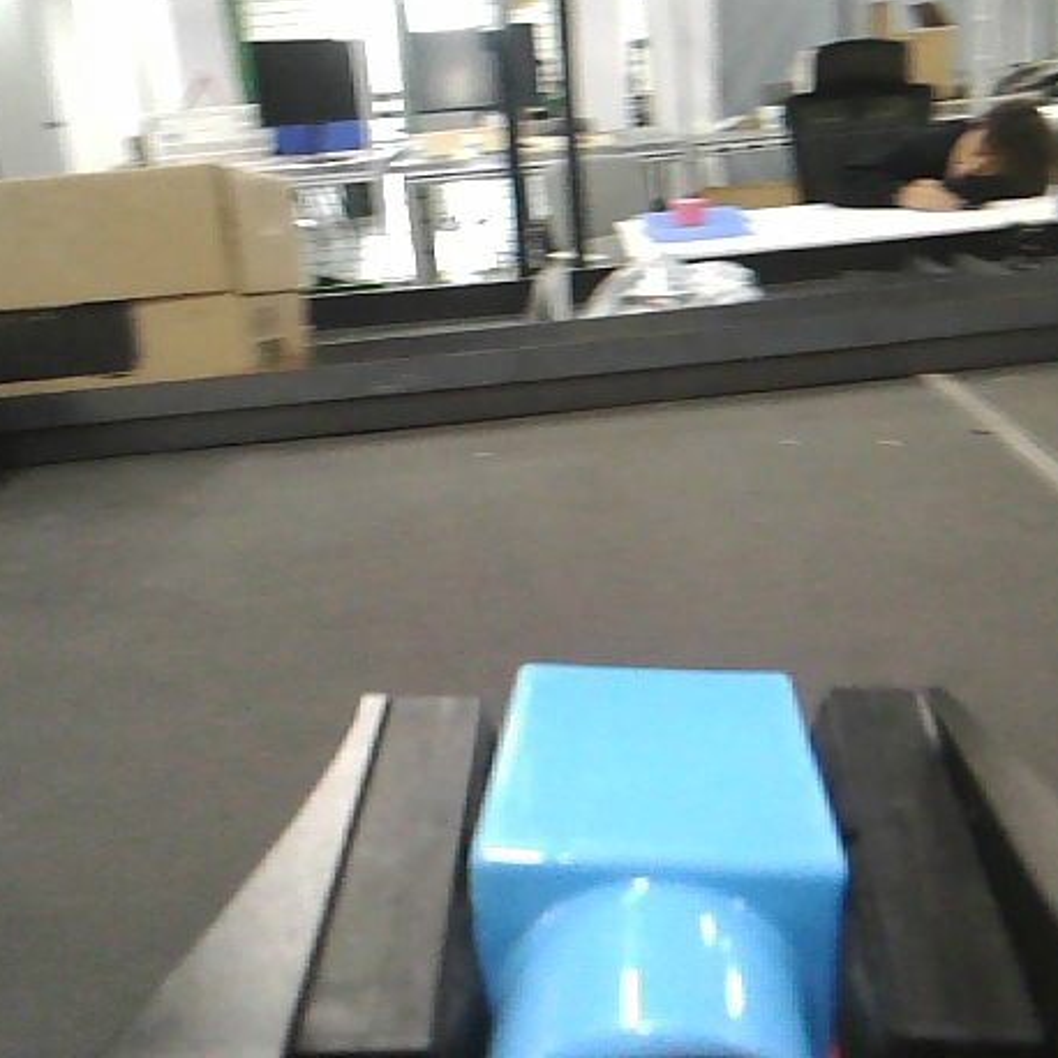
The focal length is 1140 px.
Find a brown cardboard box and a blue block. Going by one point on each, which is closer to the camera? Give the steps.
Brown cardboard box: pixel (183, 227), depth ~ 109.1 cm
Blue block: pixel (657, 855), depth ~ 8.6 cm
Compare the depths: 8.6 < 109.1
Closer to the camera: blue block
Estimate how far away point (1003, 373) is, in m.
1.204
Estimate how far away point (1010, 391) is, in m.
1.146
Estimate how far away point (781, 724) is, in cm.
10.3
